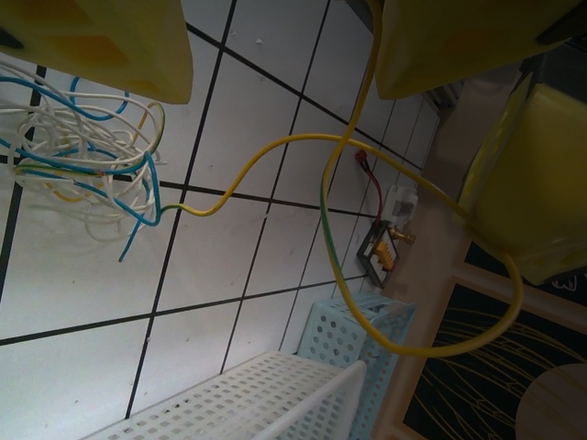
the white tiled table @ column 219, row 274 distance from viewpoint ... 31.8 cm
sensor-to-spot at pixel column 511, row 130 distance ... 8.7 cm
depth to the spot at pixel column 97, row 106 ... 19.7 cm
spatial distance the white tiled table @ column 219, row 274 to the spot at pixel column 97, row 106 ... 17.0 cm
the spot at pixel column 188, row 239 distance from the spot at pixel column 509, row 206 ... 23.4 cm
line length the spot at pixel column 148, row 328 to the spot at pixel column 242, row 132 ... 16.7 cm
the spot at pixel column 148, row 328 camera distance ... 27.2 cm
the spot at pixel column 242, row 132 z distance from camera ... 28.7 cm
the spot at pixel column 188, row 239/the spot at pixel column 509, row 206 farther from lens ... the spot at pixel column 188, row 239
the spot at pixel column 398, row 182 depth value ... 58.7 cm
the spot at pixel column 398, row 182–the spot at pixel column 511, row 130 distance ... 51.5 cm
